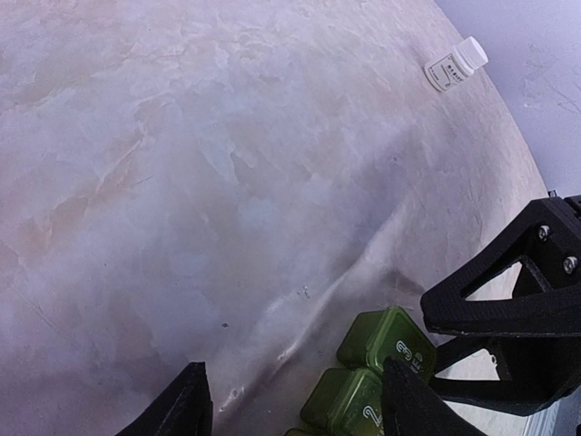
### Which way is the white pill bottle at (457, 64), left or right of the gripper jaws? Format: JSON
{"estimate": "right"}

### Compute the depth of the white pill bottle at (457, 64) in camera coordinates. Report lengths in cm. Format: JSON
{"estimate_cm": 24.1}

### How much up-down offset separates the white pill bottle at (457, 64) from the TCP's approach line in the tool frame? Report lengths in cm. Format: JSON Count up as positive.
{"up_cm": 10.7}

